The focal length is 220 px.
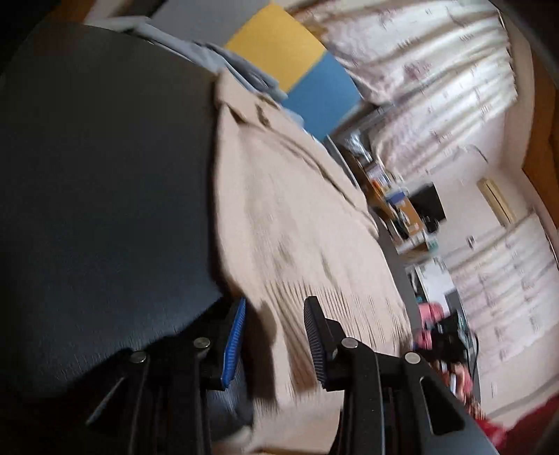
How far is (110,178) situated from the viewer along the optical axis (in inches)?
3.65

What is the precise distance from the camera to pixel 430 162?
56.28 inches

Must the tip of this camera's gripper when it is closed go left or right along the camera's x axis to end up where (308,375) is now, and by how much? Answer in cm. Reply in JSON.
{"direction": "right", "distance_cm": 2.2}

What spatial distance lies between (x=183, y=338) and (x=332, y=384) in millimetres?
68

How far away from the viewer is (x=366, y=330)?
200 mm

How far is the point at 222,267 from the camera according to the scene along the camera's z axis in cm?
12.4

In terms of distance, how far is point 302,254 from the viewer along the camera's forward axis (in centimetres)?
18.4

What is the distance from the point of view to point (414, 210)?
6.509ft

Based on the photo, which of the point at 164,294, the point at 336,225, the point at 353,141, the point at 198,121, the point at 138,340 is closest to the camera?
the point at 138,340

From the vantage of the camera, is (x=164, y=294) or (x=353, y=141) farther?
(x=353, y=141)

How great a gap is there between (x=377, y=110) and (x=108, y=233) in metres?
1.58

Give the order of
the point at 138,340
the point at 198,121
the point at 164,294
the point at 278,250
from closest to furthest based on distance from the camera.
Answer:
the point at 138,340 → the point at 164,294 → the point at 278,250 → the point at 198,121

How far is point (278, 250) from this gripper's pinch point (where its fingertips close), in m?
0.04

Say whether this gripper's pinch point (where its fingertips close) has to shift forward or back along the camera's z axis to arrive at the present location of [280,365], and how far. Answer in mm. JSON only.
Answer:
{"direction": "back", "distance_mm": 22}

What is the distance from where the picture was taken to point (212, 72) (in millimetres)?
319

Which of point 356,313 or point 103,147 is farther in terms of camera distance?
point 356,313

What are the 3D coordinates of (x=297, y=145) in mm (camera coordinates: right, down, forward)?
(34, -152, 306)

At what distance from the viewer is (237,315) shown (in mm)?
97

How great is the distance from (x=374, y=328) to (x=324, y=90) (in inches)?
43.15

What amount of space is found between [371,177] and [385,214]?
1.116 ft

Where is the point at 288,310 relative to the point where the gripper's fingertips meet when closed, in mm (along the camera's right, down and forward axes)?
(10, 9, 8)

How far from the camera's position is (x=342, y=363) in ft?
0.23

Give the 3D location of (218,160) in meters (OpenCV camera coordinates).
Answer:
(-0.047, -0.071, 0.168)

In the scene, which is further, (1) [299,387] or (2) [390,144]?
(2) [390,144]

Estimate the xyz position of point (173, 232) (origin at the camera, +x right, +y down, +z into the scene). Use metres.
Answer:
(-0.057, -0.006, 0.112)

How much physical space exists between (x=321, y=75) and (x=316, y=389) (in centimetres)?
116.2

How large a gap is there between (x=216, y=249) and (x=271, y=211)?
72 millimetres
